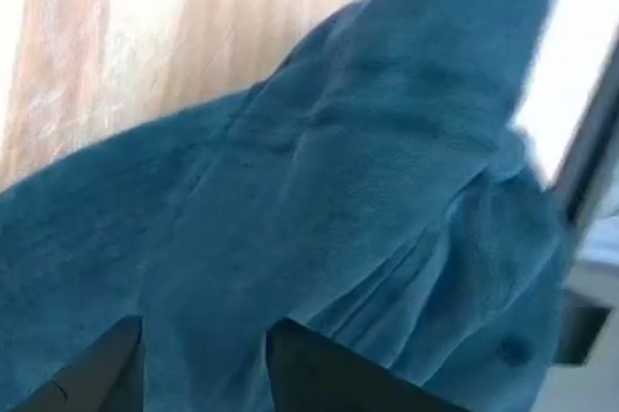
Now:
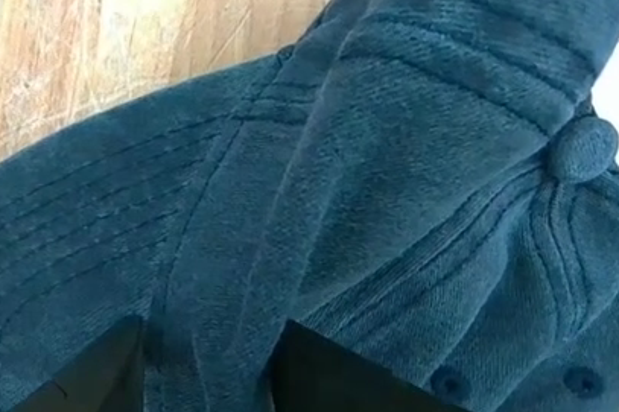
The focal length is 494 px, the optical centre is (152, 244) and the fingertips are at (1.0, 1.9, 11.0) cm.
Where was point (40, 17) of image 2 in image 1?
[55, 38]
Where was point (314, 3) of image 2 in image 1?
[287, 26]
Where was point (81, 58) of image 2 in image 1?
[90, 73]
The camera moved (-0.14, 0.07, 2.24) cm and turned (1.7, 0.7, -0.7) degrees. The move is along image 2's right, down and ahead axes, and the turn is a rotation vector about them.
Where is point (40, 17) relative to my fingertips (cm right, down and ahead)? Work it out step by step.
Match in image 1: (55, 38)
Lens distortion: small
With the camera's turn undone = (55, 38) rotated by (-1.7, -0.7, 0.7) degrees = (52, 53)
Disparity in y = 53 - 17 = 36 px
Pixels from centre = 53 - 244 = -191 px
Depth = (focal length * move down - pixels from centre * move ahead) / disparity = (494 * 0.07 - (-191) * 2.24) / 36 = (34.58 - (-427.84)) / 36 = 462.42 / 36 = 12.8 cm
Right of the camera = (x - centre x) * depth / focal length = (40 - 152) * 12.8 / 494 = -2.9 cm
Down from the camera = (y - centre y) * depth / focal length = (17 - 244) * 12.8 / 494 = -5.9 cm
From the fingertips = (right, down, depth) - fingertips = (-2.9, -5.9, 12.8) - (1.0, 1.9, 11.0) = (-3.9, -7.8, 1.8) cm
Between the fingers? no
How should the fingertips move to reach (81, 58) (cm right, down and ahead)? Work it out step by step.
Match in image 1: (90, 73)
Lens distortion: small
With the camera's turn undone = (90, 73) rotated by (-1.7, -0.7, 0.7) degrees = (86, 88)
Disparity in y = 88 - 58 = 30 px
Pixels from centre = 88 - 244 = -156 px
Depth = (focal length * move down - pixels from centre * move ahead) / disparity = (494 * 0.07 - (-156) * 2.24) / 30 = (34.58 - (-349.44)) / 30 = 384.02 / 30 = 12.8 cm
Right of the camera = (x - centre x) * depth / focal length = (81 - 152) * 12.8 / 494 = -1.8 cm
Down from the camera = (y - centre y) * depth / focal length = (58 - 244) * 12.8 / 494 = -4.8 cm
From the fingertips = (right, down, depth) - fingertips = (-1.8, -4.8, 12.8) - (1.0, 1.9, 11.0) = (-2.8, -6.7, 1.8) cm
Between the fingers? no
